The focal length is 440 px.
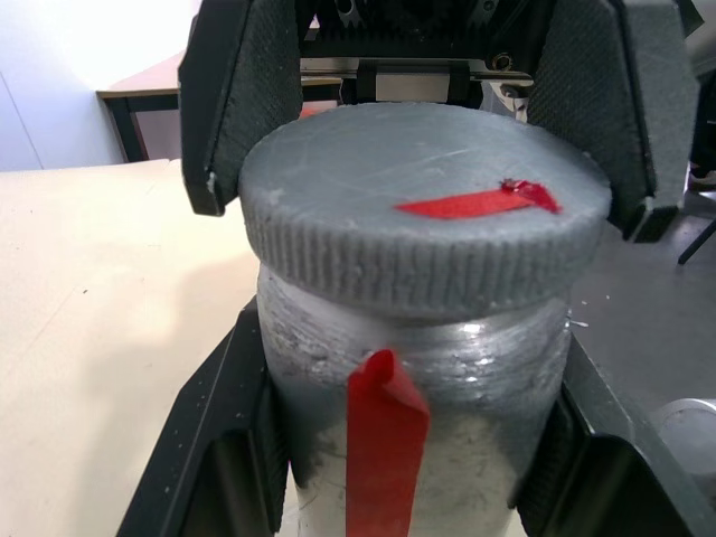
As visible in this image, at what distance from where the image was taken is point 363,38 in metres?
0.099

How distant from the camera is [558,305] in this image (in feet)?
0.187

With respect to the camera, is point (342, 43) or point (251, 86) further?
point (342, 43)

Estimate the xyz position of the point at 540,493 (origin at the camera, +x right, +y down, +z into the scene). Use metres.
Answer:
(0.027, 0.033, 0.065)

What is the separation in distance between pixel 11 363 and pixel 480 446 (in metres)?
0.359

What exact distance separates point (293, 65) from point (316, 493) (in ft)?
0.247

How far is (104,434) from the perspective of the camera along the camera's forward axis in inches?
9.74

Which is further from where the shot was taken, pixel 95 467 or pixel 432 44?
pixel 95 467

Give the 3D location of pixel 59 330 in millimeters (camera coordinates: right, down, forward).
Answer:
(-226, 45, 329)

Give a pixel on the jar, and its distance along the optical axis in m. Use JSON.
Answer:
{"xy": [470, 403], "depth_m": 0.054}

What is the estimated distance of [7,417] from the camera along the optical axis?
261 millimetres

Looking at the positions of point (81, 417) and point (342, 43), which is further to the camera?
point (81, 417)

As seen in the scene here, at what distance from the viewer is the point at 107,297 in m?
0.363

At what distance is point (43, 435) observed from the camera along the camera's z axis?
249 millimetres

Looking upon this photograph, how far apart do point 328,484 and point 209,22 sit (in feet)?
0.226

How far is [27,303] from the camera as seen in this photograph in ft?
1.193

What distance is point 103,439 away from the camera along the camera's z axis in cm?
24.5

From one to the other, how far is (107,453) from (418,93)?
244 millimetres
